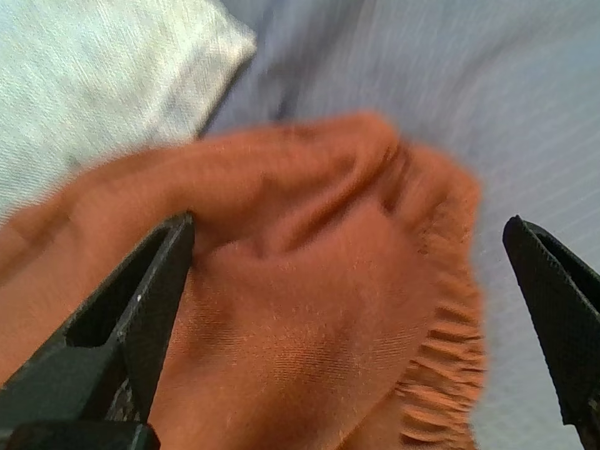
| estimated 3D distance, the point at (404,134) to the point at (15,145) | 15.8 cm |
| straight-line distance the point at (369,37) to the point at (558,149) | 9.5 cm |
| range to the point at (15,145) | 16.5 cm |
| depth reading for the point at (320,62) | 16.8 cm |
